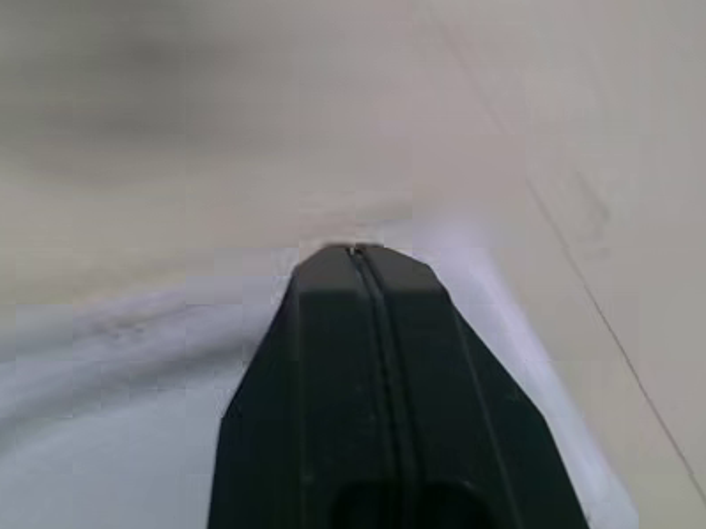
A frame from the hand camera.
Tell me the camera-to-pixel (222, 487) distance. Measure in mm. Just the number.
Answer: 61
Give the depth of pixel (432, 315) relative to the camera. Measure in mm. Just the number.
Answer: 74
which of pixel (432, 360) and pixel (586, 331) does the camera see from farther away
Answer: pixel (586, 331)
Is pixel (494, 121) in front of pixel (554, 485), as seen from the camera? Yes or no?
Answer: no
